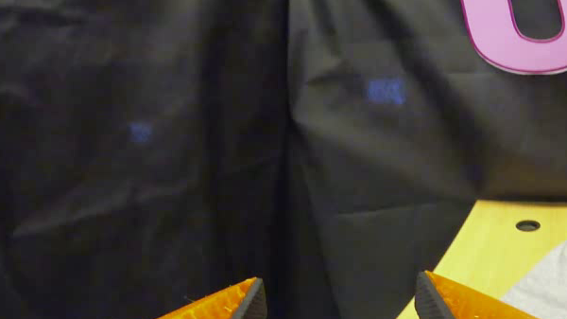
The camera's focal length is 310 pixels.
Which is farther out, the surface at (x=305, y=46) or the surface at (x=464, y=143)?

surface at (x=305, y=46)

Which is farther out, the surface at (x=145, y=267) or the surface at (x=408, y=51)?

surface at (x=408, y=51)

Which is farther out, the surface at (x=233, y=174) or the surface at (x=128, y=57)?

surface at (x=233, y=174)

